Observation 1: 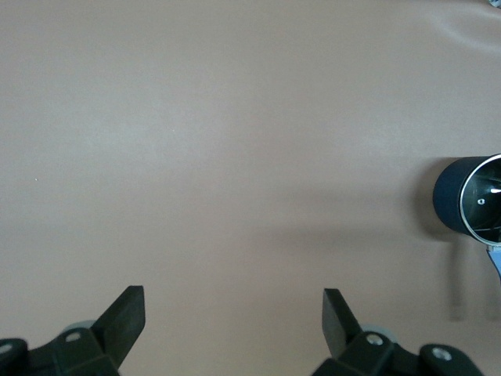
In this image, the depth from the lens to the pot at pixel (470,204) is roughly 0.598 m.
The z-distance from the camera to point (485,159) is 0.545 m.
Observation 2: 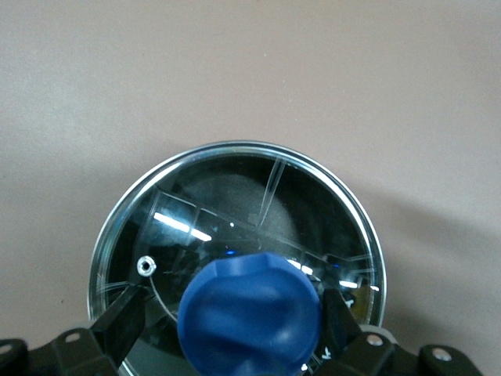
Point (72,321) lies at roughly 0.245 m from the camera.
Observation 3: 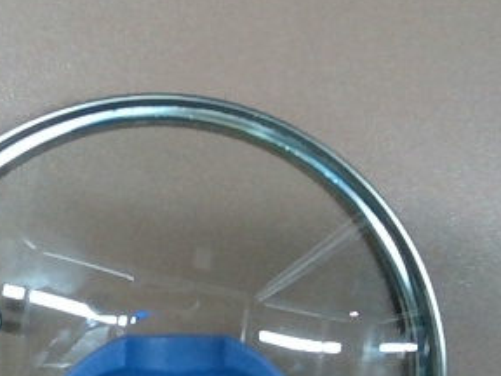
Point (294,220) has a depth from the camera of 0.205 m.
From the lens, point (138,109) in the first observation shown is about 0.592 m away.
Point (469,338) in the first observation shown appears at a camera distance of 0.654 m.
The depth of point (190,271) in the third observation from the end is 0.622 m.
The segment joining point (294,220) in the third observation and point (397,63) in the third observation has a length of 0.057 m.
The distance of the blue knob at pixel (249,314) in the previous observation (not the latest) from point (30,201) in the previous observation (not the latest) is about 0.218 m.
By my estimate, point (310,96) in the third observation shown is 0.207 m from the camera.
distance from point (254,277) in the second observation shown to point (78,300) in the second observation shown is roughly 0.192 m
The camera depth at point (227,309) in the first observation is 0.631 m.
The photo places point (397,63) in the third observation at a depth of 0.212 m.
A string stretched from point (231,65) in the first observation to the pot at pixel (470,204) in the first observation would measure 0.547 m.
